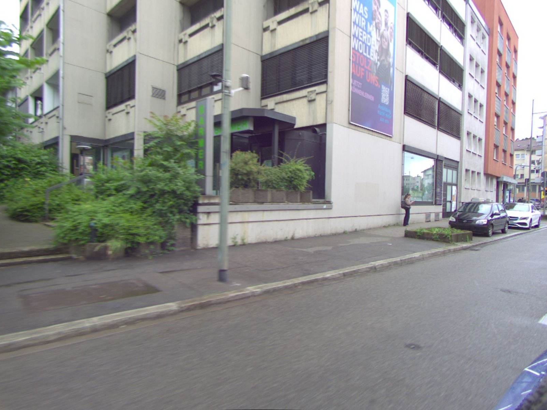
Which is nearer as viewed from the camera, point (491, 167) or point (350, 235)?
point (350, 235)

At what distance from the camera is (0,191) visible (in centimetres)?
1379

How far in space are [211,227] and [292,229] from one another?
10.8 feet

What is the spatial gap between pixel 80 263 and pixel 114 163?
2.81 metres

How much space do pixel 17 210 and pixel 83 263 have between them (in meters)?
5.96

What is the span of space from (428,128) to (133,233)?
59.1 feet

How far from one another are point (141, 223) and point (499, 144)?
115ft

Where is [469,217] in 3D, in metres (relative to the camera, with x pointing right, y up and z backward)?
(8.47, -0.52, -14.96)

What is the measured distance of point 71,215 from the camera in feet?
23.7

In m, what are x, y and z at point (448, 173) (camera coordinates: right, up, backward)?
(11.62, 2.02, -23.00)

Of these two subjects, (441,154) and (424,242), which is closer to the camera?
(424,242)

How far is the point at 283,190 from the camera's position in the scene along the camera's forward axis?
10852mm

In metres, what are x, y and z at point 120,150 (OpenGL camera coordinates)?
(-7.78, 2.68, -17.01)

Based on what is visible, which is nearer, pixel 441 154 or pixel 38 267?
pixel 38 267

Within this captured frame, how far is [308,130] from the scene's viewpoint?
1274 centimetres

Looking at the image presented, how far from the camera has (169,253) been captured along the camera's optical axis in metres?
7.80

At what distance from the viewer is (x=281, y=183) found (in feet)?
36.1

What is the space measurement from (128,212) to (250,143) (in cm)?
694

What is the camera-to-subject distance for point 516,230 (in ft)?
57.2

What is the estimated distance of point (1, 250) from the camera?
20.4ft

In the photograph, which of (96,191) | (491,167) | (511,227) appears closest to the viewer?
(96,191)

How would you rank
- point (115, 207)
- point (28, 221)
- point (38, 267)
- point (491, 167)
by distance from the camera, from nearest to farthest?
point (38, 267) → point (115, 207) → point (28, 221) → point (491, 167)

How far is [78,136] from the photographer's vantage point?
56.1ft
